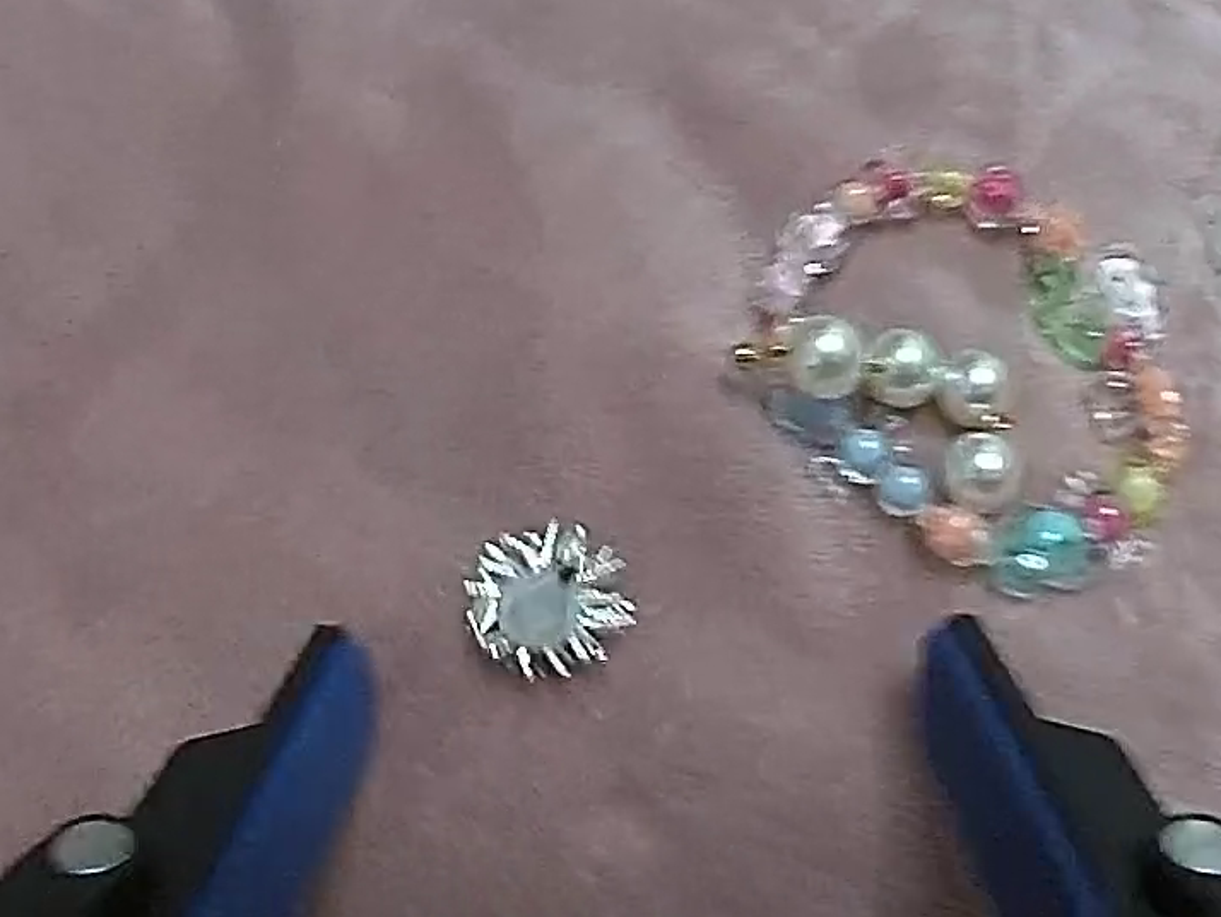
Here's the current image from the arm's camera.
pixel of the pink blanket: 115,88
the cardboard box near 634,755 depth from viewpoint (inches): cardboard box not visible
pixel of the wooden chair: no wooden chair visible
